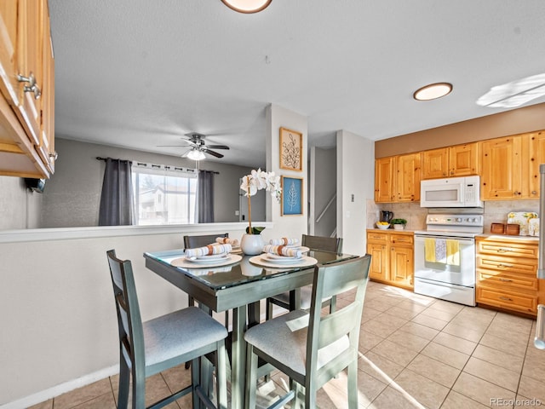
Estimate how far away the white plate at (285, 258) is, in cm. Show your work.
Edges: (262, 255), (303, 258)
True span ≈ 22.5 cm
Apparent span = sqrt((303 - 262)^2 + (258 - 255)^2) = 41 px
Focal length ≈ 250 px
Depth = focal length * true span / apparent span = 250 * 22.5 / 41 = 137.2 cm
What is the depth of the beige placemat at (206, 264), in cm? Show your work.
Edges: (170, 264), (241, 259)
True span ≈ 37.3 cm
Apparent span = sqrt((241 - 170)^2 + (264 - 259)^2) = 71 px
Depth = focal length * true span / apparent span = 250 * 37.3 / 71 = 131.3 cm
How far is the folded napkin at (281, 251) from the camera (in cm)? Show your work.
Edges: (263, 249), (303, 253)
True span ≈ 22.3 cm
Apparent span = sqrt((303 - 263)^2 + (253 - 249)^2) = 40 px
Depth = focal length * true span / apparent span = 250 * 22.3 / 40 = 139.4 cm
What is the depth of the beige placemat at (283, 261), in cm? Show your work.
Edges: (248, 260), (317, 263)
True span ≈ 36.5 cm
Apparent span = sqrt((317 - 248)^2 + (263 - 260)^2) = 69 px
Depth = focal length * true span / apparent span = 250 * 36.5 / 69 = 132.2 cm
